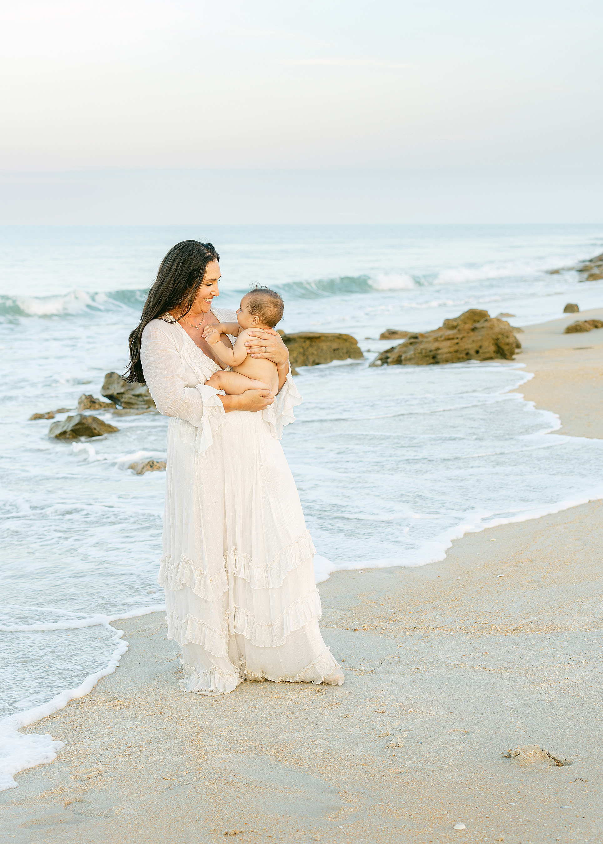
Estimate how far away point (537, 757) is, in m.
2.76
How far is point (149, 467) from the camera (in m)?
8.14
